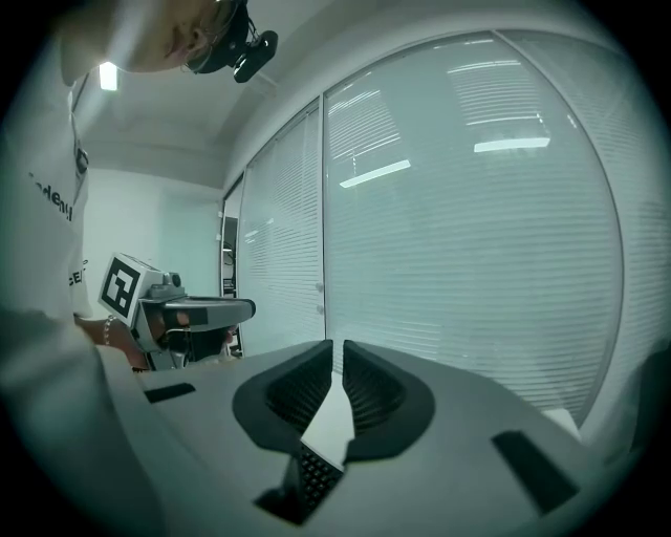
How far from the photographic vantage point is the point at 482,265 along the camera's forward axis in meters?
0.349

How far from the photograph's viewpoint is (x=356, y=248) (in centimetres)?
59.7

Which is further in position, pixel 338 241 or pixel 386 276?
pixel 338 241

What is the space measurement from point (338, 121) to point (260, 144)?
100.9 cm

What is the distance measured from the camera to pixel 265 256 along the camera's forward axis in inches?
40.64

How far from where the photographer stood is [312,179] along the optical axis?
762 millimetres

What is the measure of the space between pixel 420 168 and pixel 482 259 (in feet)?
1.123

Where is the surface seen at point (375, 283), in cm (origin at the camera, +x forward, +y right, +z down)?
(55.0, 14.2, 5.9)

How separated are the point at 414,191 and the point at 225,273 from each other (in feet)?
8.467

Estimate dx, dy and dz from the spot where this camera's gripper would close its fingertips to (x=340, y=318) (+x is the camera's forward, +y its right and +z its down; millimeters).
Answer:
(535, 25, 161)

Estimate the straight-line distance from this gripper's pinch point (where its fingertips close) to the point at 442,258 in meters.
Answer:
0.456

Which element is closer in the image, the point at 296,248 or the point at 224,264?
the point at 296,248

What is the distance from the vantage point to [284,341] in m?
0.882

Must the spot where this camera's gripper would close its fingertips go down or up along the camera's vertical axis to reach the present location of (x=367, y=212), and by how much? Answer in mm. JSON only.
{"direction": "up", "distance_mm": 258}

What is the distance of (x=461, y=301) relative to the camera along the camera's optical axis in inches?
15.13

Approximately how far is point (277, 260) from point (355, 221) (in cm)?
56.7

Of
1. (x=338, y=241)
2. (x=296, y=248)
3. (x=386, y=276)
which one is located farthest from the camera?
(x=296, y=248)

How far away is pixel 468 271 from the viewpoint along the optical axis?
1.229ft

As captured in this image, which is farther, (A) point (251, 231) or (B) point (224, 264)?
(B) point (224, 264)

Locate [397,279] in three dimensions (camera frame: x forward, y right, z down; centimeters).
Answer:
(50.3, 20.5, 4.1)

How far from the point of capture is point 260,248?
42.70 inches

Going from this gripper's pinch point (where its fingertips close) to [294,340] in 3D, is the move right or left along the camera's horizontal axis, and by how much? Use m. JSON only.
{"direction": "left", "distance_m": 0.226}

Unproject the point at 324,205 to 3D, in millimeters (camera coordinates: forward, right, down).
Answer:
(702, -52, -287)

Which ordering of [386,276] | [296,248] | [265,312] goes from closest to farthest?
[386,276] < [296,248] < [265,312]

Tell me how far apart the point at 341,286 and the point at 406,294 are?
25.8 centimetres

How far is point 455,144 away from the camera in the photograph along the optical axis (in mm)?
356

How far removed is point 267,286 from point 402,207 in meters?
0.916
